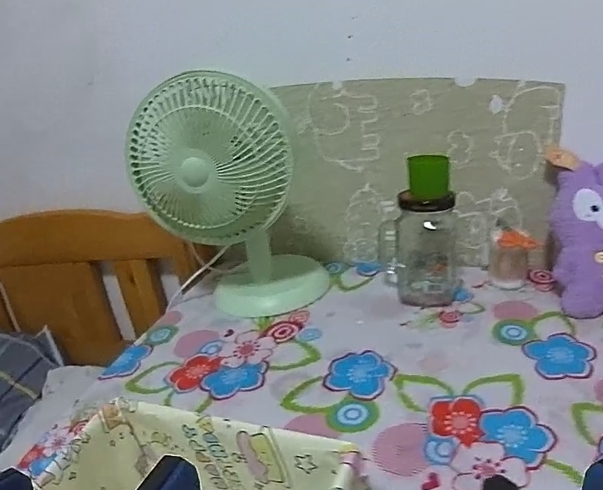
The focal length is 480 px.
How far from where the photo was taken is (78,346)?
1.03 metres

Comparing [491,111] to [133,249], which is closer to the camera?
[491,111]

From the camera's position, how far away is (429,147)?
2.175ft

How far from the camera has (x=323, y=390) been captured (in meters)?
0.46

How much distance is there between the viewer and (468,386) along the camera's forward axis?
0.43m

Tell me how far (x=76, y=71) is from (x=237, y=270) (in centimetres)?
52.3

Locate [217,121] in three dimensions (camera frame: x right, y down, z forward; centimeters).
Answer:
(-9.5, -13.6, 50.6)

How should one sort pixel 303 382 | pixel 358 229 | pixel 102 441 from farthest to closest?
pixel 358 229 → pixel 303 382 → pixel 102 441

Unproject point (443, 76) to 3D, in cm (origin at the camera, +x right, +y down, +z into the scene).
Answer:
(18.8, -24.3, 61.9)

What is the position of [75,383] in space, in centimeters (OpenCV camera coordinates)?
(-38.0, 20.6, 69.8)

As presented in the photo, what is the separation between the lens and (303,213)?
0.77 m

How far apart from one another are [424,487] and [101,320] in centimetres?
85.1

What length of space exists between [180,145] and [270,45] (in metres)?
0.27

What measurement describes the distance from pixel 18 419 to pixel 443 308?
84.0cm

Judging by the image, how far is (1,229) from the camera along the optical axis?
39.09 inches

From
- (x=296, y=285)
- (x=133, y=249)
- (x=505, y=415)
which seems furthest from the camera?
(x=133, y=249)

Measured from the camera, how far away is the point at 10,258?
3.333ft

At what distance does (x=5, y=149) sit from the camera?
0.95 m

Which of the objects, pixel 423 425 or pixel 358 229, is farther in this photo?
pixel 358 229

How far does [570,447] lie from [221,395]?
347mm

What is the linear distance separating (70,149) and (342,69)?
568mm

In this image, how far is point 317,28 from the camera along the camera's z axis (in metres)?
0.65

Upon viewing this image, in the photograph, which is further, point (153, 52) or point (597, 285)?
point (153, 52)
